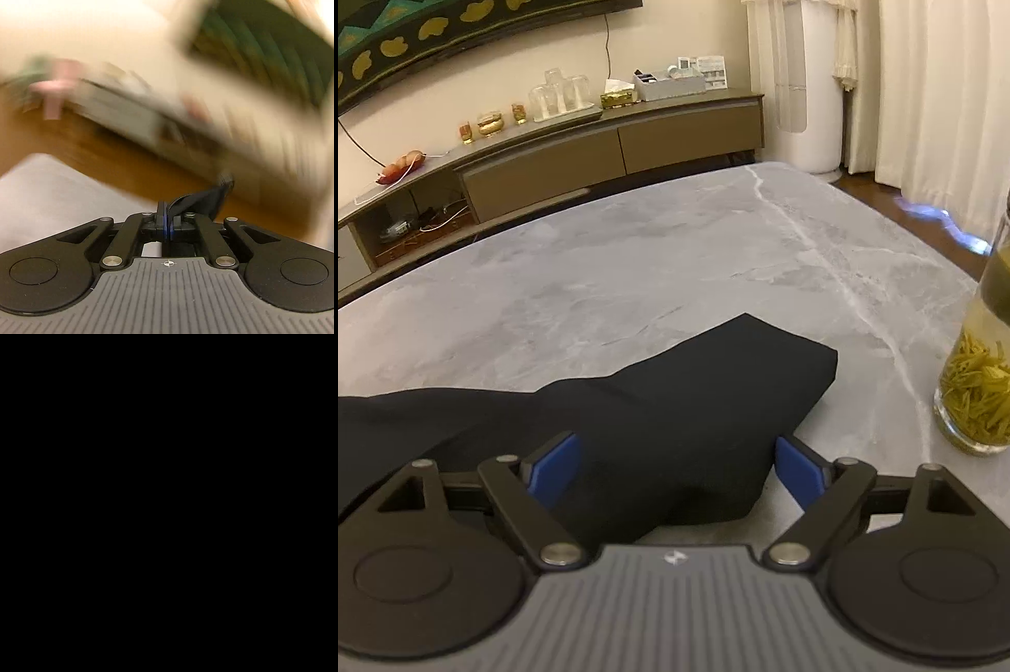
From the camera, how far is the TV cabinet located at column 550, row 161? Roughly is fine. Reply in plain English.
Along the camera's viewing axis, the TV cabinet located at column 550, row 161 is 1.22 metres out.

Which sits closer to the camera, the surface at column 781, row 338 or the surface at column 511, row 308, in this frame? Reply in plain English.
Of the surface at column 781, row 338 and the surface at column 511, row 308, the shallower in depth is the surface at column 781, row 338.

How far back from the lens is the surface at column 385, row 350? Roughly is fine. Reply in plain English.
The camera is separated from the surface at column 385, row 350 by 0.30 metres.

